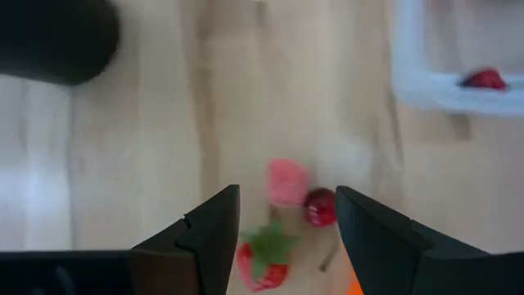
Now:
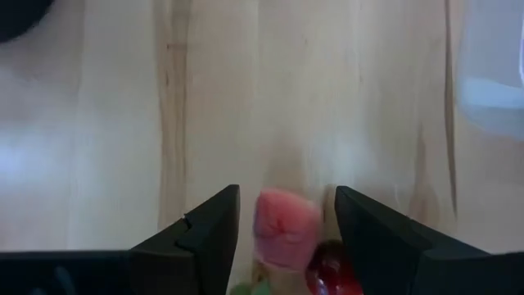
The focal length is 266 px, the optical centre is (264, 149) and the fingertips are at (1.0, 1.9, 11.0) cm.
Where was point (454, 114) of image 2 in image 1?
[396, 106]
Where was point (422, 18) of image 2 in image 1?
[369, 35]
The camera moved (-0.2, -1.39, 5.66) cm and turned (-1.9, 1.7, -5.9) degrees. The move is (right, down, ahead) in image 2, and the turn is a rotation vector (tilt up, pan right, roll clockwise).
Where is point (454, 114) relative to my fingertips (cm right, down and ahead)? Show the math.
Match in image 1: (396, 106)
Lens distortion: small
With the camera's turn undone = (396, 106) rotated by (1.9, -1.7, 5.9) degrees = (391, 111)
Shift in x = 391 - 454 = -63 px
Pixels from centre = 391 - 264 = 127 px
Depth = (focal length × move right - pixels from centre × move ahead) / shift = (266 × (-0.2) - 127 × 5.66) / (-63) = (-53.2 - 718.82) / (-63) = -772.02 / (-63) = 12.3 cm
Right of the camera = (x - centre x) × depth / focal length = (454 - 264) × 12.3 / 266 = 8.8 cm
Down from the camera = (y - centre y) × depth / focal length = (114 - 149) × 12.3 / 266 = -1.6 cm
From the fingertips = (right, down, depth) - fingertips = (8.8, -1.6, 12.3) - (1.0, 1.9, 11.0) = (7.8, -3.5, 1.3) cm
Between the fingers? no
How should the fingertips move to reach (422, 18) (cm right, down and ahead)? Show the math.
Match in image 1: (369, 35)
Lens distortion: small
With the camera's turn undone = (369, 35) rotated by (1.9, -1.7, 5.9) degrees = (373, 37)
Shift in x = 373 - 422 = -49 px
Pixels from centre = 373 - 264 = 109 px
Depth = (focal length × move right - pixels from centre × move ahead) / shift = (266 × (-0.2) - 109 × 5.66) / (-49) = (-53.2 - 616.94) / (-49) = -670.14 / (-49) = 13.7 cm
Right of the camera ≈ 8.2 cm
Down from the camera ≈ -6.9 cm
From the fingertips = (right, down, depth) - fingertips = (8.2, -6.9, 13.7) - (1.0, 1.9, 11.0) = (7.2, -8.8, 2.7) cm
Between the fingers? no
